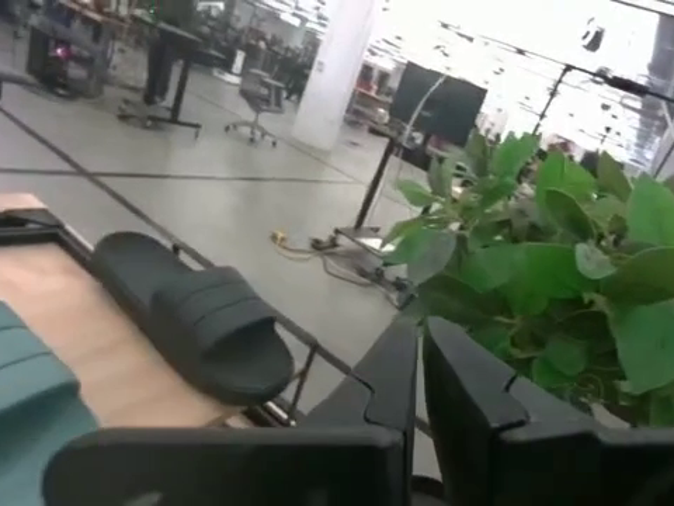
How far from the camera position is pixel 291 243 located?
11.113 feet

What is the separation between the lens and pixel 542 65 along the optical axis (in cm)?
349.6

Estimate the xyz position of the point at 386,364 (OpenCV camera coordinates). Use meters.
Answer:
(0.009, 0.019, 0.077)

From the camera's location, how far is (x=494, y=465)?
0.058 meters

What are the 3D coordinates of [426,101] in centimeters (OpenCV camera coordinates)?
(65.5, -110.1, 327.7)

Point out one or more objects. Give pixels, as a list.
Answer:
- plant [542,281]

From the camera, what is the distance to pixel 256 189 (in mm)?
4221

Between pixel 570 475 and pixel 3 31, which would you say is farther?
pixel 3 31

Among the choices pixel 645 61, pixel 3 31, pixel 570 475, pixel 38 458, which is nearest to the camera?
pixel 570 475

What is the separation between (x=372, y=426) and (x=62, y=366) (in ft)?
0.915

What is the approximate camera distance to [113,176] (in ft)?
10.881

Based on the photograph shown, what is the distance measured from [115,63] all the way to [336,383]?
443.5 cm

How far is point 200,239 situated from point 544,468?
3002 millimetres

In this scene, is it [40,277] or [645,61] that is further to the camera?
[645,61]

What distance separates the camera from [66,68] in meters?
4.634

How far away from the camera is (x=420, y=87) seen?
3.298m

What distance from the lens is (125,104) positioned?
15.748 feet

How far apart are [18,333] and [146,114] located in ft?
16.676
